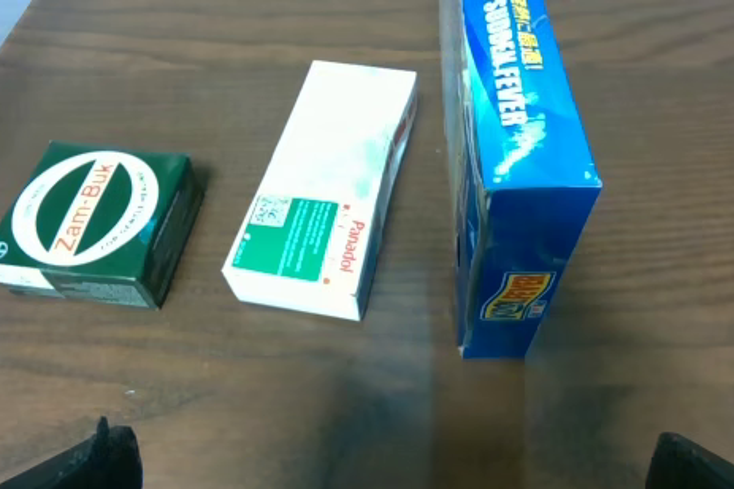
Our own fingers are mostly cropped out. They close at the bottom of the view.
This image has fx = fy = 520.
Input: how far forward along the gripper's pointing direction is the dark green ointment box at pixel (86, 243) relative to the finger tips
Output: 10.8 centimeters.
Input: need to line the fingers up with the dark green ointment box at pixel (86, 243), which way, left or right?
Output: Left.
